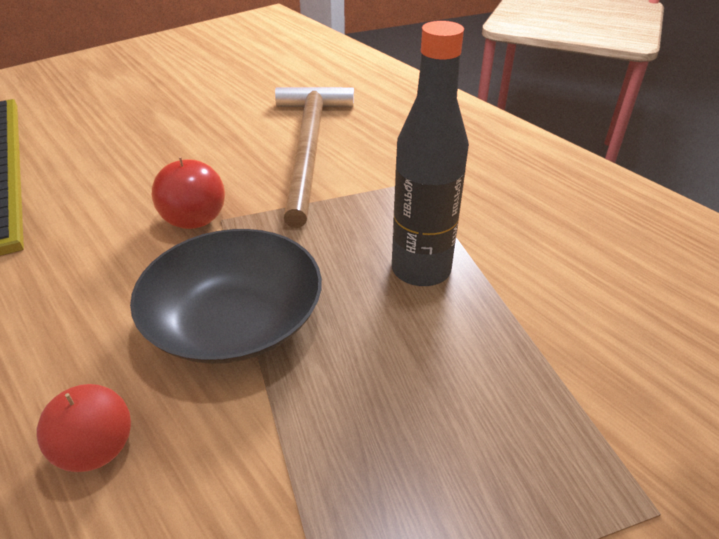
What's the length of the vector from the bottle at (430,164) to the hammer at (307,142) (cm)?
28.2
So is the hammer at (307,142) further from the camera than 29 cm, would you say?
Yes.
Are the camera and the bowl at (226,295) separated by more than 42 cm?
Yes.
